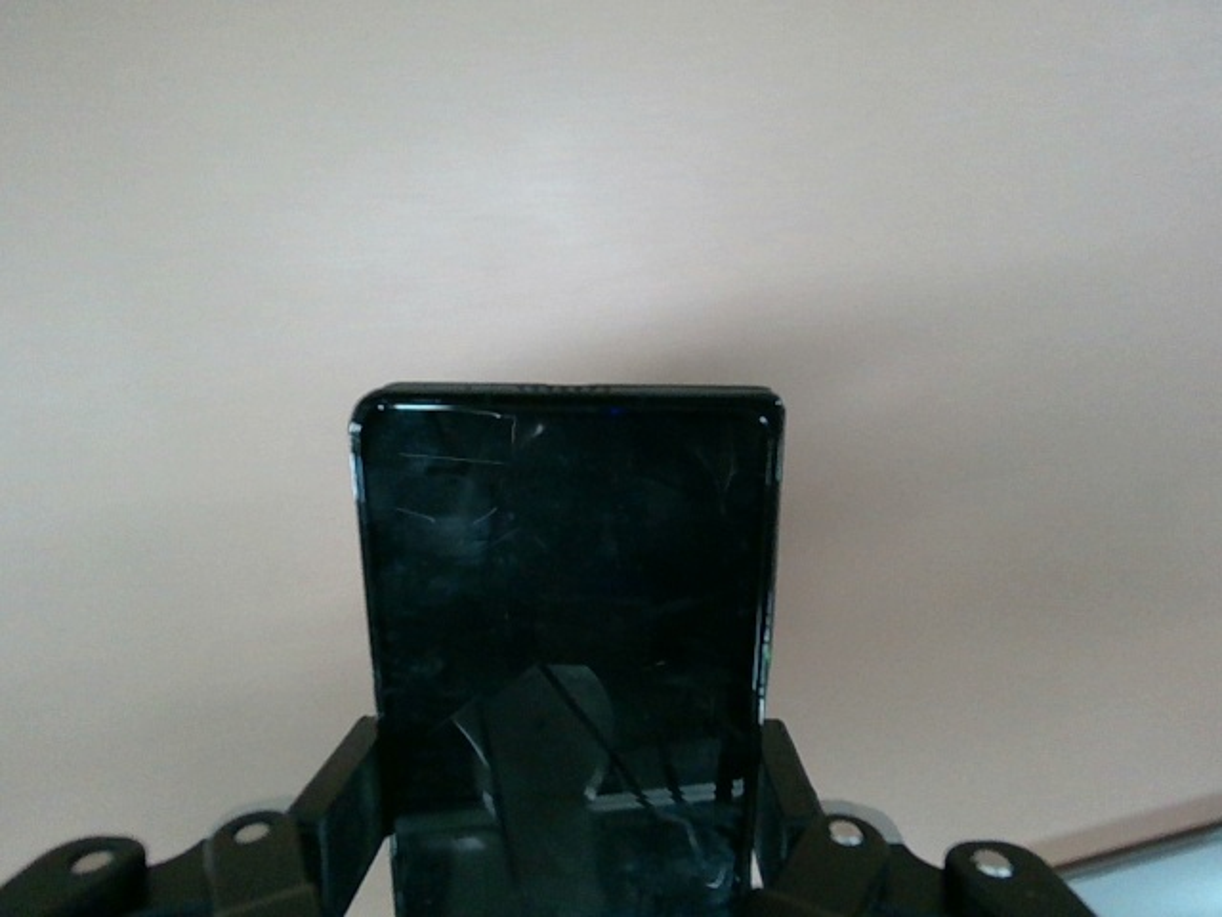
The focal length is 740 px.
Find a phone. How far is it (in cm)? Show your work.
Pixel: (569, 539)
Opposite edges: (373, 650), (766, 650)
Size in the image = 766 - 373 = 393 px
Physical size ≈ 7.0 cm
Distance = focal length * physical size / size in the image = 740 * 7.0 / 393 = 13.2 cm
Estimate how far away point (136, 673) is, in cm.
33.2
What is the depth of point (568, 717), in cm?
13.3
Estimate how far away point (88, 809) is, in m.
0.348
